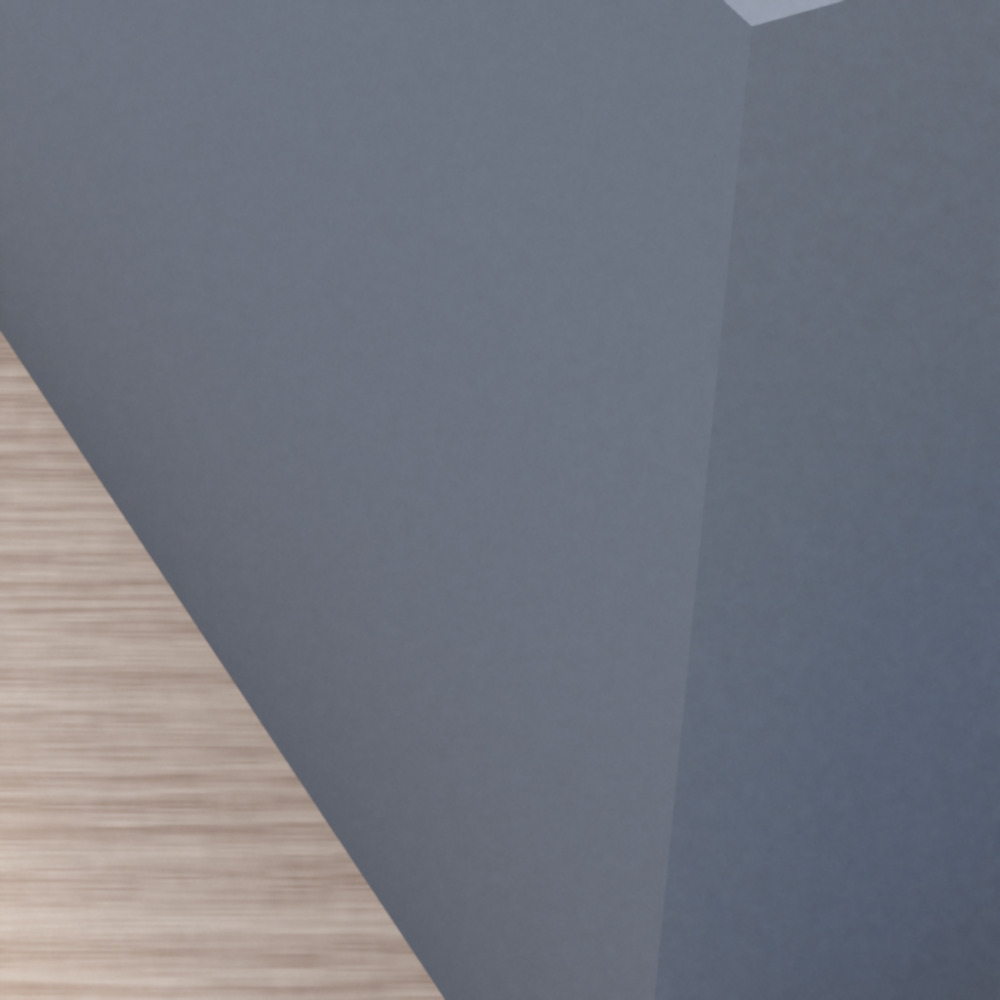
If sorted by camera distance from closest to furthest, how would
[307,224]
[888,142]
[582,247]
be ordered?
[888,142] → [582,247] → [307,224]

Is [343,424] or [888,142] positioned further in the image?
[343,424]

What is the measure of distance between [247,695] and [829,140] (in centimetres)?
24.2

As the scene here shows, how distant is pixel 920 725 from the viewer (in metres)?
0.39

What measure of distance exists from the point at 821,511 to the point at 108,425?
9.26 inches

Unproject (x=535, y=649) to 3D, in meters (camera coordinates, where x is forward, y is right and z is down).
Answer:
(0.401, 0.005, 0.020)

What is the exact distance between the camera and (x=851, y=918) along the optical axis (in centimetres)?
41.3

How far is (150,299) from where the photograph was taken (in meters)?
0.51

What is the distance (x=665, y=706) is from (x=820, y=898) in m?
0.05

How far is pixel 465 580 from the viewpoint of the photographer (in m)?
0.42

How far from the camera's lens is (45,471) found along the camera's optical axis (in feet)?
1.90

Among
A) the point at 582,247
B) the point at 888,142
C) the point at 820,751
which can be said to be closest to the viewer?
the point at 888,142

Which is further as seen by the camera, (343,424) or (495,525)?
(343,424)

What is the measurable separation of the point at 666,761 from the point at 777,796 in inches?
0.81

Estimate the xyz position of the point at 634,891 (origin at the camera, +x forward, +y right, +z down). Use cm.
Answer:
(39.5, 1.8, 5.3)

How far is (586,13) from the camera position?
0.33m

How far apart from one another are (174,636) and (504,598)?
0.500 ft

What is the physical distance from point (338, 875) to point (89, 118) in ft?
0.45

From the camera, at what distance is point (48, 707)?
530mm

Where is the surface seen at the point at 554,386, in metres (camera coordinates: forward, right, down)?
(0.369, 0.007, -0.014)

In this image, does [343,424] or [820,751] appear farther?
[343,424]

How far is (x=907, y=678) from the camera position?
0.38m

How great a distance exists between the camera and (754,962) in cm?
40.8
